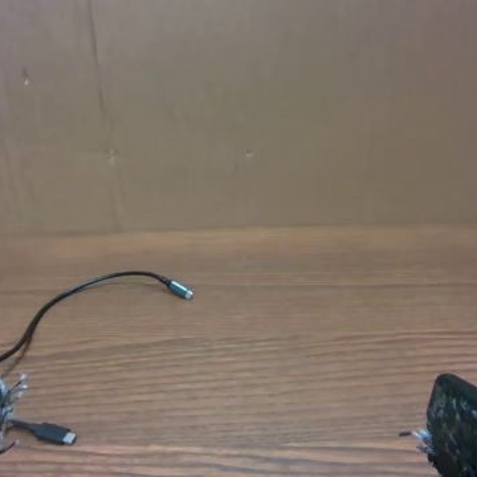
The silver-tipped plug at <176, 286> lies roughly 38.5 cm from the fingertips.
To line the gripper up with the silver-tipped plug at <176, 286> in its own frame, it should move 5.2 cm to the left and 17.7 cm down.
